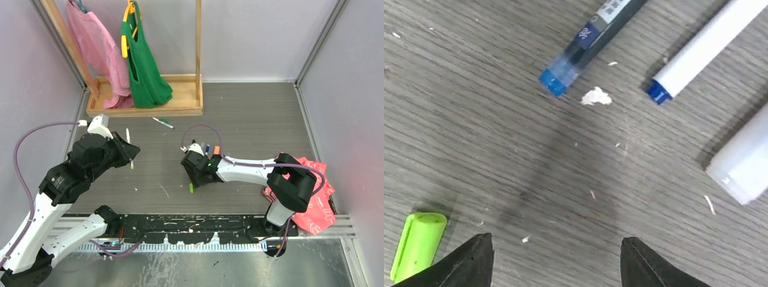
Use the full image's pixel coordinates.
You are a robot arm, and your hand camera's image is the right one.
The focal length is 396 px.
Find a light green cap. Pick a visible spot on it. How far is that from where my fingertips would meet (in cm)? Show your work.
Where the fingertips would meet: pixel (555, 244), depth ~ 14.9 cm
Light green cap: pixel (418, 245), depth ~ 15.0 cm
Ahead = object depth - fingertip depth = 15.0 - 14.9 = 0.1 cm
Right of the fingertips ~ -5.2 cm
Down from the fingertips ~ 0.1 cm
Distance = sqrt(ahead**2 + right**2 + down**2) = sqrt(0.1**2 + (-5.2)**2 + 0.1**2) = 5.2 cm
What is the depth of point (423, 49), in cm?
13.1
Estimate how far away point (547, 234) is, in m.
0.161
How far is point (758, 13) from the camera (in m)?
0.127
